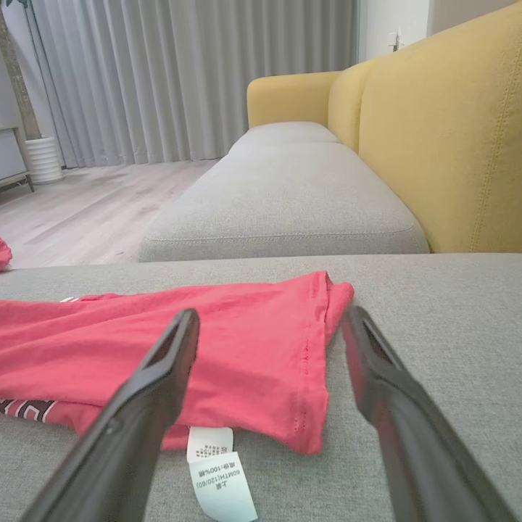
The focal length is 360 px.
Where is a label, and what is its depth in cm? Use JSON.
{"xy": [218, 475], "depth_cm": 17.6}
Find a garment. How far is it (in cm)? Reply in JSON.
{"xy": [35, 359], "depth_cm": 23.2}
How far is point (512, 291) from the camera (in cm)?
33.6
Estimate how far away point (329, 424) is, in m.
0.21
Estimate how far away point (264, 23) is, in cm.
313.7
